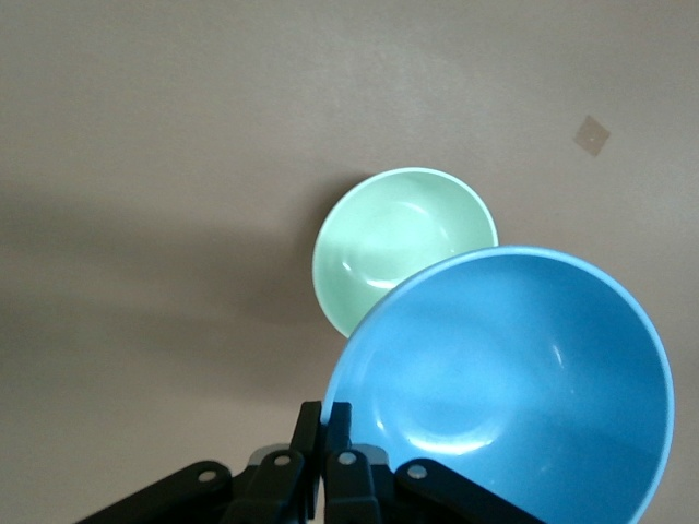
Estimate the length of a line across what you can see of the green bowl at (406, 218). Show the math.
True span ≈ 12.2 cm
Edge pixels: (314, 284), (470, 188)
Apparent span = sqrt((470 - 314)^2 + (284 - 188)^2) = 183 px
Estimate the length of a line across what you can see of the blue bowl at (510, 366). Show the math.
True span ≈ 11.4 cm
Edge pixels: (362, 321), (672, 428)
Apparent span = sqrt((672 - 362)^2 + (428 - 321)^2) = 328 px
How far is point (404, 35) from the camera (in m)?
0.30
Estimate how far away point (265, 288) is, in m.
0.33
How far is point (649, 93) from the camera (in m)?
0.35
